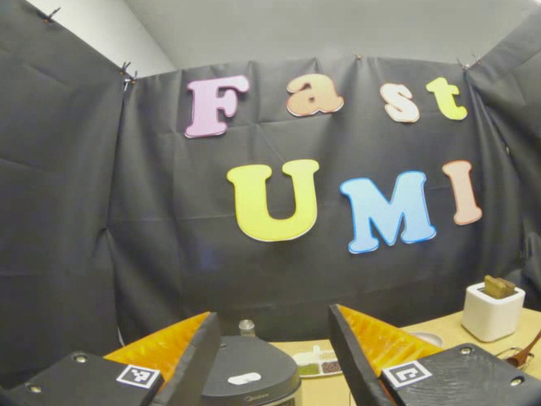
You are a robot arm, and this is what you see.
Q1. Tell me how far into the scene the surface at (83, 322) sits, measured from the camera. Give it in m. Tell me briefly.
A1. The depth of the surface at (83, 322) is 0.678 meters.

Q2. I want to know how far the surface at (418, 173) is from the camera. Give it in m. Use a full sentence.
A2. The range from the camera to the surface at (418, 173) is 0.939 meters.

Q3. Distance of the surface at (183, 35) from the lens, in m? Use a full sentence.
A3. The camera's distance to the surface at (183, 35) comes out to 2.207 meters.

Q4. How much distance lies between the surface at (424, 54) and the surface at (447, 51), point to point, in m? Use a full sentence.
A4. Measured in 3D, the distance from the surface at (424, 54) to the surface at (447, 51) is 0.298 meters.

